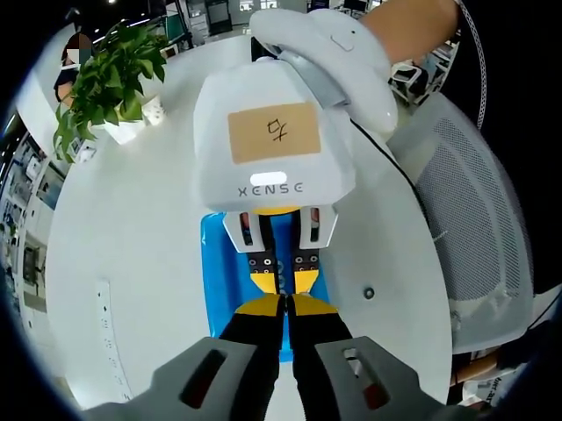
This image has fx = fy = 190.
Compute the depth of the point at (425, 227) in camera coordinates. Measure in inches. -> 9.3
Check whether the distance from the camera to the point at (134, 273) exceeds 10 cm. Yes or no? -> Yes.
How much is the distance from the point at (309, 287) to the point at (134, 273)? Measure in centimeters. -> 27.3
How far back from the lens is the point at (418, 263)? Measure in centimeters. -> 21.3
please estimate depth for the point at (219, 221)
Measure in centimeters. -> 21.0
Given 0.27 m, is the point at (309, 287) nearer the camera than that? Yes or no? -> Yes.
